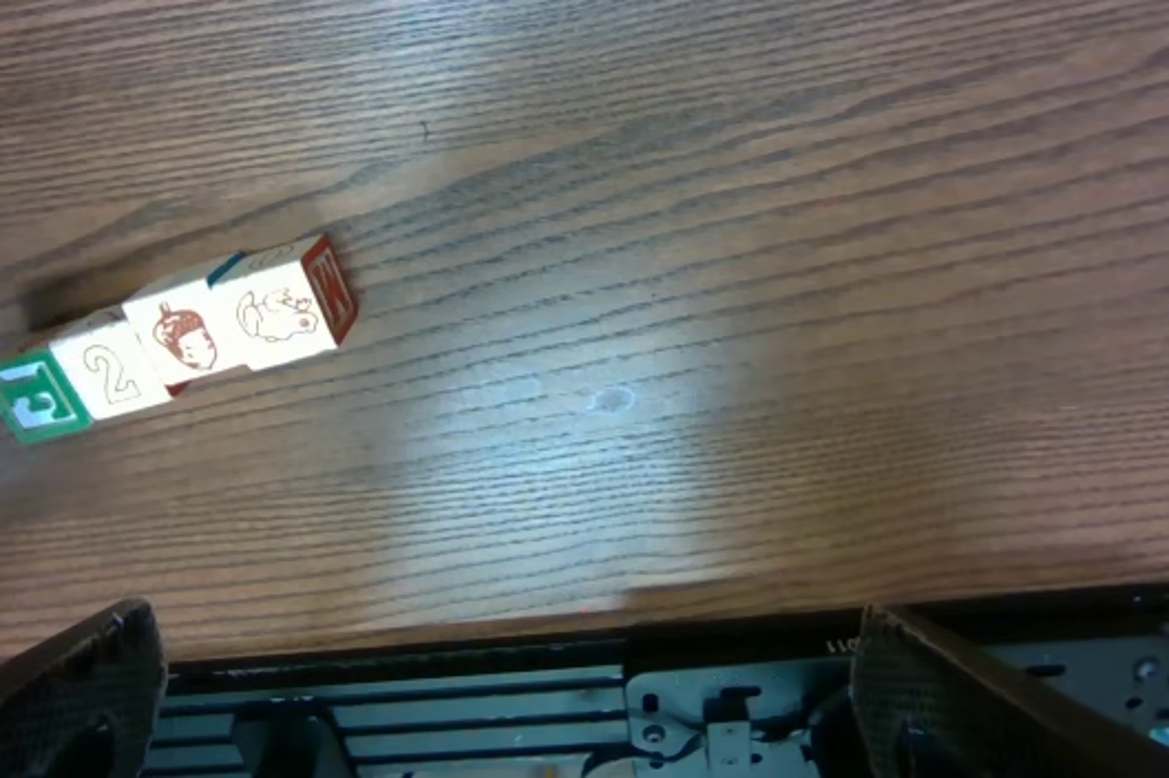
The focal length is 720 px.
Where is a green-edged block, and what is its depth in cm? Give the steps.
Location: (27, 387)
Endpoints: (9, 359), (58, 436)
Size in the image = sqrt((58 - 9)**2 + (436 - 359)**2) = 91 px
Physical size ~ 2.9 cm
Depth = focal length * physical size / size in the image = 720 * 2.9 / 91 = 22.9 cm
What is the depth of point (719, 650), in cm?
28.5
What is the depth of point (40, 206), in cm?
23.6
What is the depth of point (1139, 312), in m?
0.231
